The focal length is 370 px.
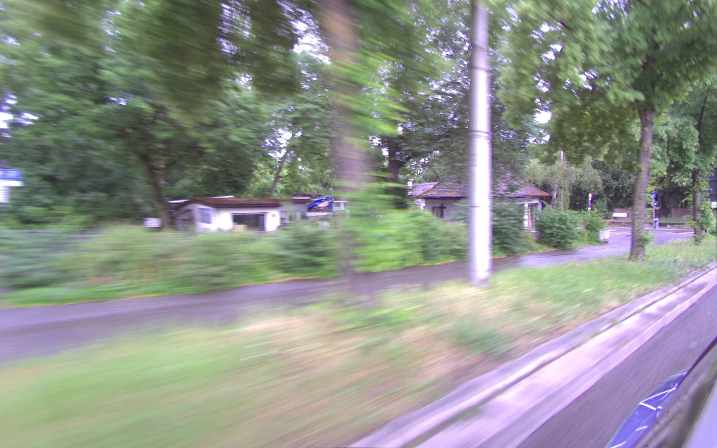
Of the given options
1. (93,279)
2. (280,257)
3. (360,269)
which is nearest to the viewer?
(93,279)

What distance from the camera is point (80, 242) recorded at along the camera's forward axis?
6.66 m

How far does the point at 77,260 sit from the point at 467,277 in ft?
22.4

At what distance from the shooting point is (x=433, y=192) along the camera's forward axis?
3011 centimetres

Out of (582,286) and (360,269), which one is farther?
(360,269)

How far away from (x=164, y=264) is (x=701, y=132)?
2100cm

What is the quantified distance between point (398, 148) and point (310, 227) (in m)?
7.62

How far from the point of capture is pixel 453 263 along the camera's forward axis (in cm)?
1089

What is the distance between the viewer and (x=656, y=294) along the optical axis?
635cm

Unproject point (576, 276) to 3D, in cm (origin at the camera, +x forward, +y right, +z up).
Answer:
(736, 441, -109)

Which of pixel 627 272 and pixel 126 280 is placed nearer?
pixel 126 280

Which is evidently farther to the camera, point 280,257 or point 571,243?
point 571,243

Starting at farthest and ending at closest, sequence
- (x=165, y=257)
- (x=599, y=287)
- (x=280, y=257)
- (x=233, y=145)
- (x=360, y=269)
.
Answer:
(x=233, y=145)
(x=360, y=269)
(x=280, y=257)
(x=165, y=257)
(x=599, y=287)

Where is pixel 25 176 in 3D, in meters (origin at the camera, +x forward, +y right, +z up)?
(18.30, -16.21, 2.07)

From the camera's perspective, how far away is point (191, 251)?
682 centimetres

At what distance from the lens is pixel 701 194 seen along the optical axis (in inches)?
694

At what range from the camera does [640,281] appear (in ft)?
23.3

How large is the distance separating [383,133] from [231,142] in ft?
44.1

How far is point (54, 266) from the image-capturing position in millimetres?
6126

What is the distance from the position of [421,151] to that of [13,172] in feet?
62.9

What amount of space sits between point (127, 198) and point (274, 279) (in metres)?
14.8

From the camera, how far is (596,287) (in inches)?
250

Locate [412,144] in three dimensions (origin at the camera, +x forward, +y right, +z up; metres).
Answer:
(18.32, 2.92, 3.58)
